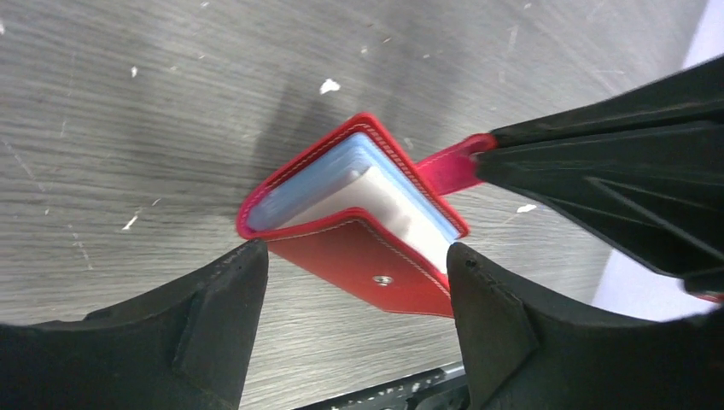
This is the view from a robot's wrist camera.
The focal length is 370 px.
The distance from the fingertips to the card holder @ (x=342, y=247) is 0.6 cm.
